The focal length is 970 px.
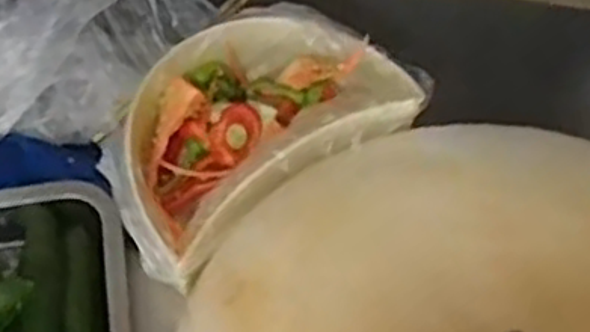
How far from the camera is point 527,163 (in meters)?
0.765

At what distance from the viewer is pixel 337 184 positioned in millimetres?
743

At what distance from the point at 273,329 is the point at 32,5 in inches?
12.26

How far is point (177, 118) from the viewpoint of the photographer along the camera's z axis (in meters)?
0.797

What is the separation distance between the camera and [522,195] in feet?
2.455

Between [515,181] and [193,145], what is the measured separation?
257 millimetres

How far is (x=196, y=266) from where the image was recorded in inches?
27.88

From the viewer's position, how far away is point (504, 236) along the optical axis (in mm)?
735

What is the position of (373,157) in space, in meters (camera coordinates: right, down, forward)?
(0.060, -0.006, 0.757)

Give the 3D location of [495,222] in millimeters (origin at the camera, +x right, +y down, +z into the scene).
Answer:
(149, 42, 739)

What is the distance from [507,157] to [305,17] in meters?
0.195

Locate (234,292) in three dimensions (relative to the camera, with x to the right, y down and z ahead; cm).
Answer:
(-4.4, 9.2, 70.2)

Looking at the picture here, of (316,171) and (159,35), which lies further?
(159,35)

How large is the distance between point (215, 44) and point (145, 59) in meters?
0.067

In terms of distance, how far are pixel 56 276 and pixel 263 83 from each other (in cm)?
24.3

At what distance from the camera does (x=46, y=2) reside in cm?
73.9

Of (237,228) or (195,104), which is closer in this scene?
(237,228)

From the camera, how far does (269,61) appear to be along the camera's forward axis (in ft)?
2.719

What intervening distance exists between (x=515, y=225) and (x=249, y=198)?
19.8cm

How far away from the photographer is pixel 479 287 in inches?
28.19

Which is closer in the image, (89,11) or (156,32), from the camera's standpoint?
(89,11)
